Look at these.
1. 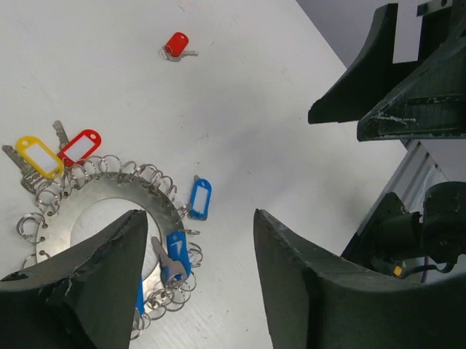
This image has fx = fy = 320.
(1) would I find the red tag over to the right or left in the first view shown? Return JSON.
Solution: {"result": "left"}
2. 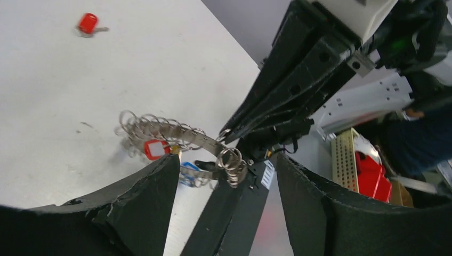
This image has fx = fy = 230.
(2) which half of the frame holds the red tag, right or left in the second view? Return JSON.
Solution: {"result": "left"}
